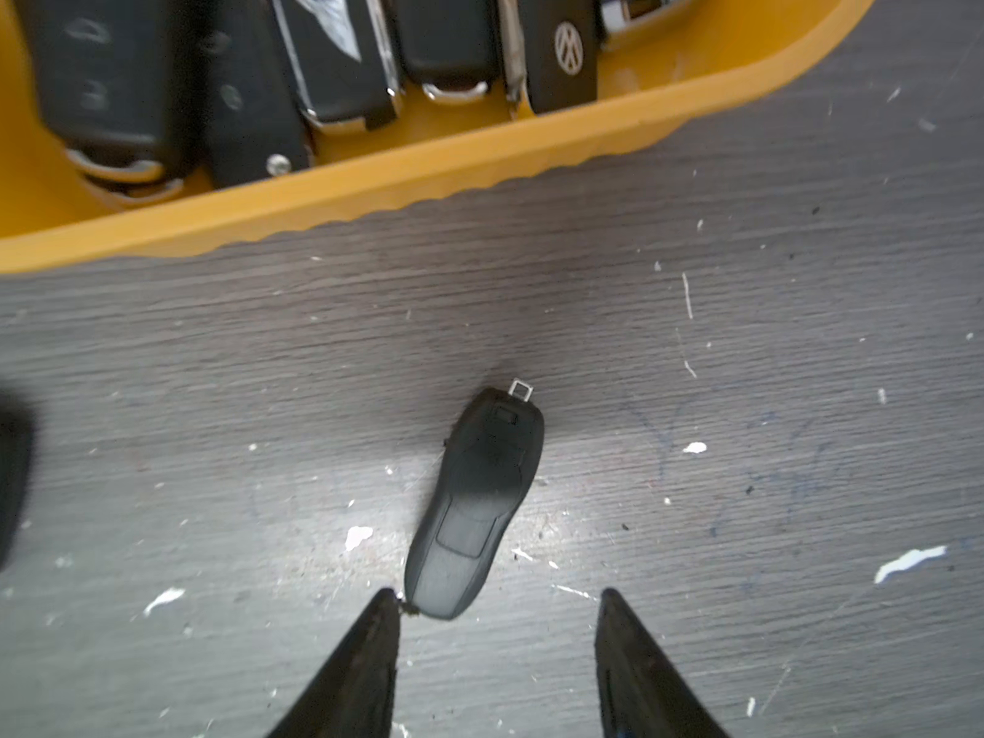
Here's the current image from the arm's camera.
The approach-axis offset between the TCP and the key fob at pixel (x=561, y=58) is 0.080 meters.
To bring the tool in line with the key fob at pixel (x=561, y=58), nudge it right.
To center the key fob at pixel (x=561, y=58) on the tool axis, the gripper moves 0.014 meters right and 0.110 meters up.
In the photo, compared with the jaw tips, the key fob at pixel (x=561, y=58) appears higher.
